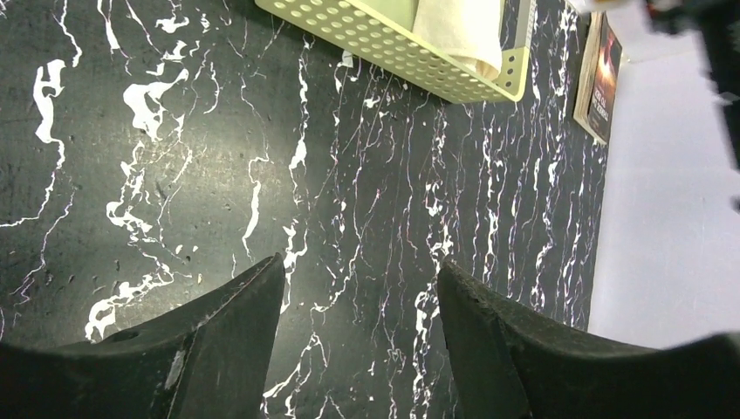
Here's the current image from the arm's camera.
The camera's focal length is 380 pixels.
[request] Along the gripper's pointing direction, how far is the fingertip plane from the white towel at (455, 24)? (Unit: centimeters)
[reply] I'd say 31.4cm.
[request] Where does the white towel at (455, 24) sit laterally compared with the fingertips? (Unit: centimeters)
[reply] Approximately 9.5cm to the right.
